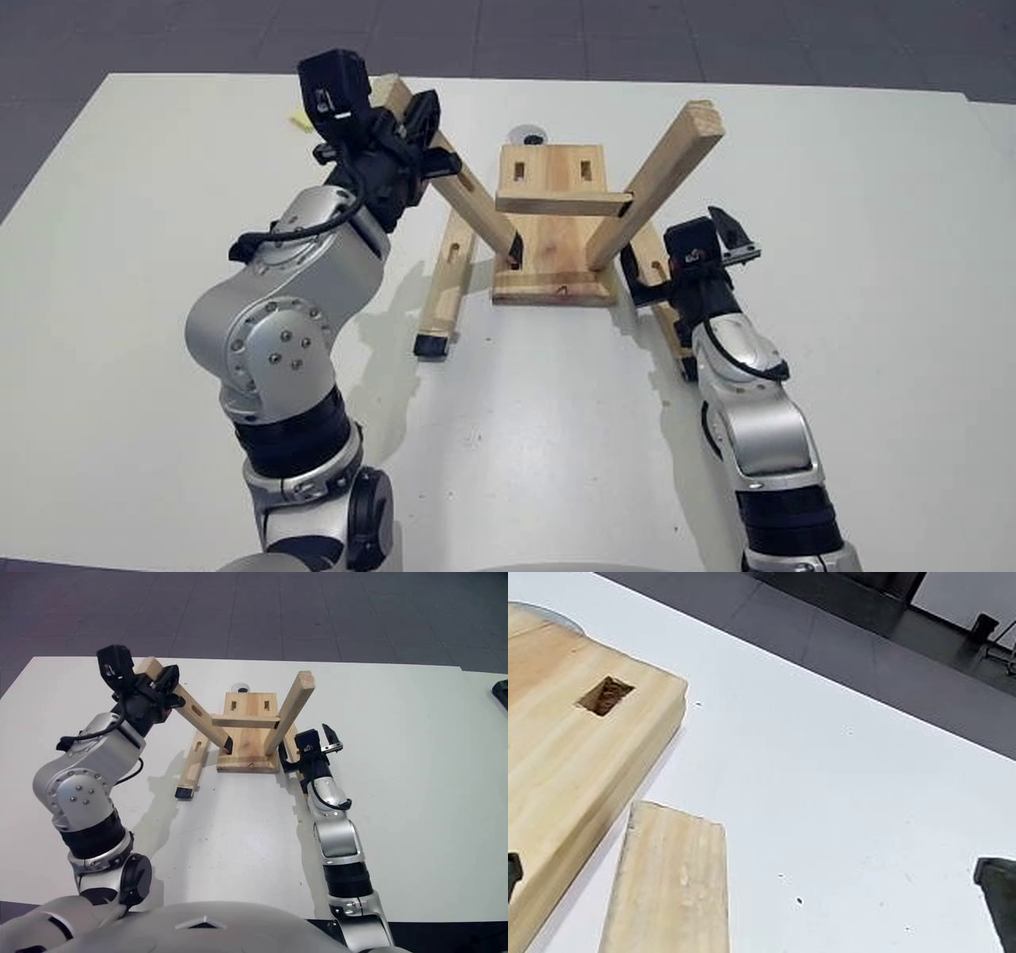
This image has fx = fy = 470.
> Along the viewing direction, how far away is the flat leg at 663,950? No need to be exact. Tell me briefly.
Roughly 124 mm from the viewpoint.
> please estimate depth for pixel 605,647
No need to be exact. Answer in a sentence.
It's roughly 255 mm from the lens.
> Between pixel 537,728 and pixel 650,728, how much farther out is the latter? No need to be exact. Answer in a sentence.
It's 31 mm farther away.
> From the camera's point of view, is pixel 612,643 more than 600 mm away? Reply YES or NO.
NO
> What's the range from the camera to pixel 669,817? No need to be exact. Answer in a sentence.
I'd estimate 174 mm.
